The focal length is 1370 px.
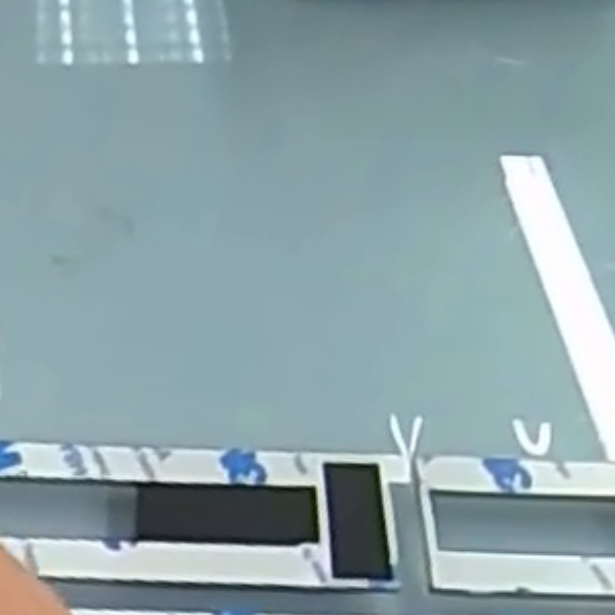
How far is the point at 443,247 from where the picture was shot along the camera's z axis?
44.3 cm

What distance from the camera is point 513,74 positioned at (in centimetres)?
38.4

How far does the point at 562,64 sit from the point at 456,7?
0.039 m

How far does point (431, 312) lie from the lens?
46.4cm

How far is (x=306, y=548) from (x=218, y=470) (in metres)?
0.022

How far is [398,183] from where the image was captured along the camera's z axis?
1.403 ft

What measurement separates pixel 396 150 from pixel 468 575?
19.9cm

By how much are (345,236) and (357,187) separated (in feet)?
0.072

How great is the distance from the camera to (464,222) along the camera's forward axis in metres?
0.433

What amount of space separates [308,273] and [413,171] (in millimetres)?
69

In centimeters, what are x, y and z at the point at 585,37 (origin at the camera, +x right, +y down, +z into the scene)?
(7.6, -7.4, 38.0)

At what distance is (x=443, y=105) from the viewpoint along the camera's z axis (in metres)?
0.396

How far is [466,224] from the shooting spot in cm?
43.3

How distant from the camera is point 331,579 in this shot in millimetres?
238

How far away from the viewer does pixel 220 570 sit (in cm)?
23.6

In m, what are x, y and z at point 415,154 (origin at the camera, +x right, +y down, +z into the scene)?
(0.032, -0.046, 0.416)

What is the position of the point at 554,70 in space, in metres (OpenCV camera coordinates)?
(0.069, -0.066, 0.386)
